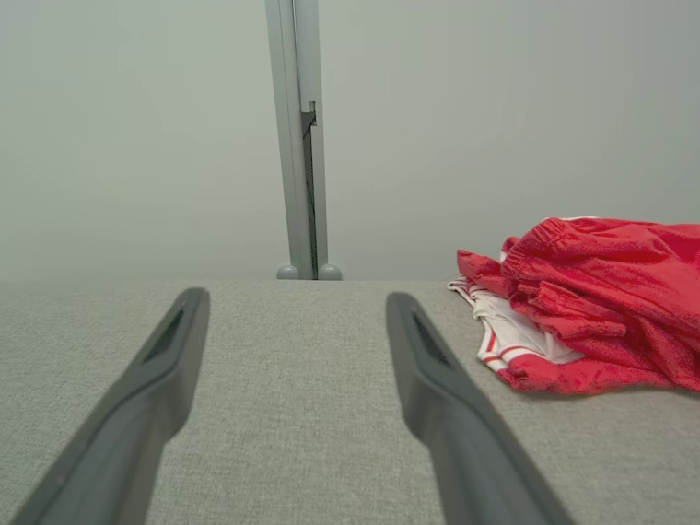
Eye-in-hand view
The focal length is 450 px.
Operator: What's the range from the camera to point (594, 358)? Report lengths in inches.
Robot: 11.9 in
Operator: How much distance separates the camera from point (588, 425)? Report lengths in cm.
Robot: 26.8 cm
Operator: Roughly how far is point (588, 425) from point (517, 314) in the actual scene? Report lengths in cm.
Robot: 10.8 cm
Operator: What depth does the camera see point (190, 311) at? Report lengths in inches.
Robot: 3.6 in
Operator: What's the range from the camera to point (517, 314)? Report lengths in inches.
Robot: 14.3 in
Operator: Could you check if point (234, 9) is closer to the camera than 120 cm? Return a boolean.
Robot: True
